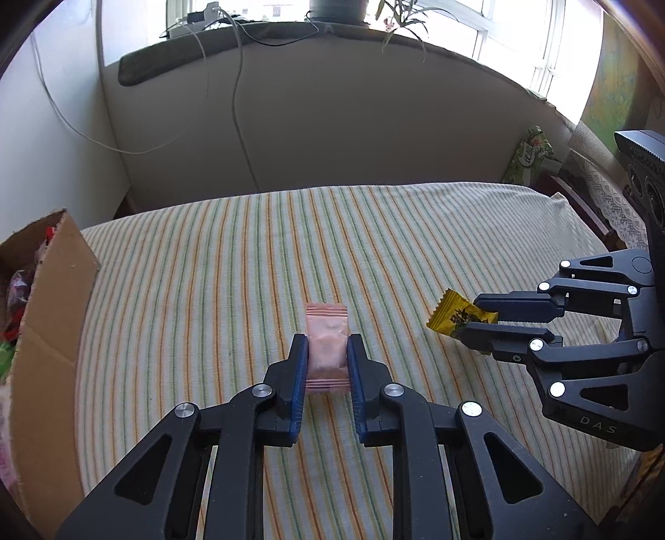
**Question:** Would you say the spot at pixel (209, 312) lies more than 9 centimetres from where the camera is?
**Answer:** yep

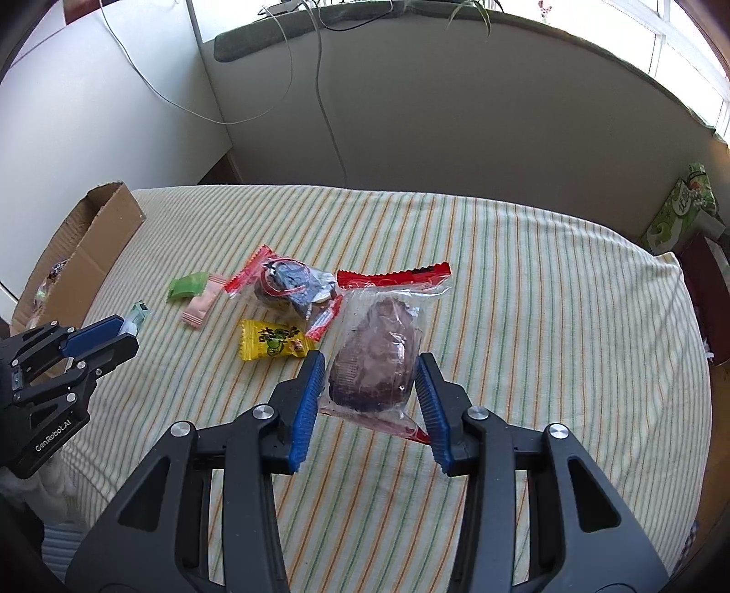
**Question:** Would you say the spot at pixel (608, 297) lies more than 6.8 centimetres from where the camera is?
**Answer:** yep

